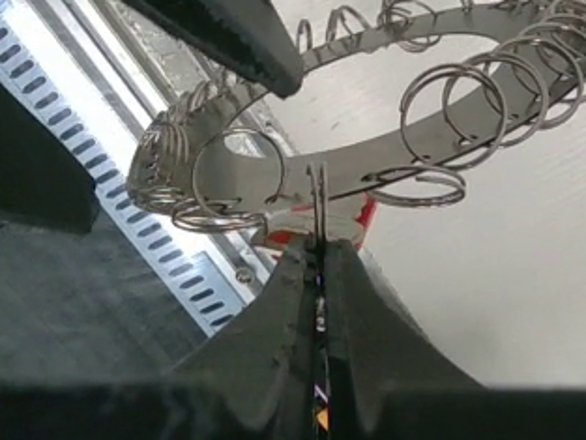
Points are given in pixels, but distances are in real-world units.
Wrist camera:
Please estimate how far point (249, 47) lies from point (83, 115). No need to be exact.
Around 338 millimeters.
depth of point (382, 268)
No need to be exact.
Approximately 434 millimeters.
Which object lies further away from the lens, point (525, 115) or point (83, 115)?
That's point (83, 115).
please estimate depth for point (337, 332)
No need to be exact.
94 millimeters from the camera.
Between point (525, 115) and point (532, 113), how far is it? No need to be exact.
I get 3 millimeters.
i need the depth for point (532, 113)
No need to be exact.
I'd estimate 154 millimeters.
Looking at this photo, is point (249, 47) farther from the camera than point (382, 238)? Reply YES or NO.
NO.
